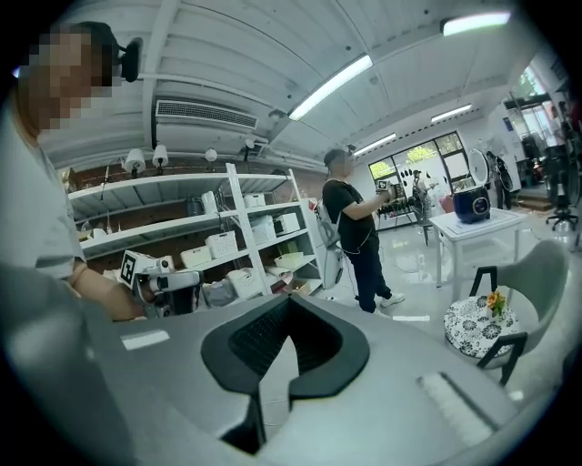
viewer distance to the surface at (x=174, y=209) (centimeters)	145.1
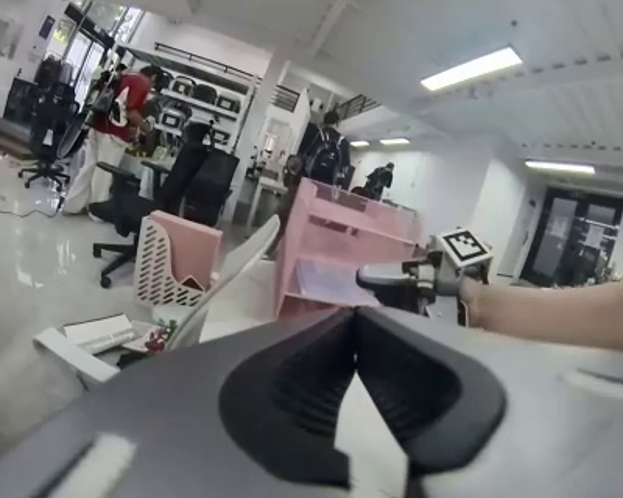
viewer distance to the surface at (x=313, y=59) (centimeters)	280.7
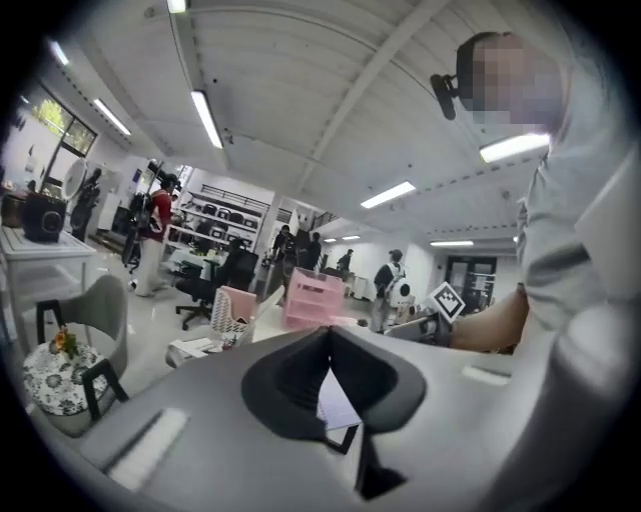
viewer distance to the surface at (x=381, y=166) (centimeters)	223.6
